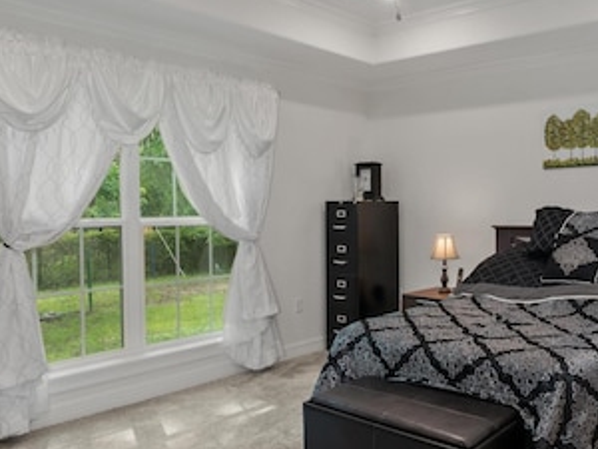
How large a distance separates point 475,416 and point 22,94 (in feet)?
9.67

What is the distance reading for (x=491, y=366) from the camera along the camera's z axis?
2.46 m

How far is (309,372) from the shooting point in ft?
15.1

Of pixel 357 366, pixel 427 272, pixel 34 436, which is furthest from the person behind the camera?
pixel 427 272

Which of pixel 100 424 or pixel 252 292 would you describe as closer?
pixel 100 424

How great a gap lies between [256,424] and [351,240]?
183 centimetres

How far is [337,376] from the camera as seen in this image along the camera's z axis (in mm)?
3021

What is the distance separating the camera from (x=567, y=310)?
314 centimetres

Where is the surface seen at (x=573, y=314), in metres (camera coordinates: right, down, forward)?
(1.51, 0.50, 3.08)

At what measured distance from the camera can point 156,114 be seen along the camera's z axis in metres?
4.16

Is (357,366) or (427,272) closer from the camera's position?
(357,366)

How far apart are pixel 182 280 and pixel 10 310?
115cm

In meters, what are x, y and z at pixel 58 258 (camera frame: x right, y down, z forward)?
(-1.41, 0.20, 4.01)

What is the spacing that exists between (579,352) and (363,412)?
0.96m

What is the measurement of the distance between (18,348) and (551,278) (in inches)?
122

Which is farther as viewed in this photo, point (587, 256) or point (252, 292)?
point (252, 292)

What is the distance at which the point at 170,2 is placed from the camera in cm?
362

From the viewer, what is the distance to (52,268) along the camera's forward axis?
399 cm

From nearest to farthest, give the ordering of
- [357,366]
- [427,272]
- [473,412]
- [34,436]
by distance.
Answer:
[473,412]
[357,366]
[34,436]
[427,272]

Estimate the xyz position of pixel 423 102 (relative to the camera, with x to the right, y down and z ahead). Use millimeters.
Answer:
(1124, -1086, 5191)

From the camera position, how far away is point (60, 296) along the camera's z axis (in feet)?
13.2

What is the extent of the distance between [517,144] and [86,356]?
133 inches

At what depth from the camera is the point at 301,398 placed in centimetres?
402
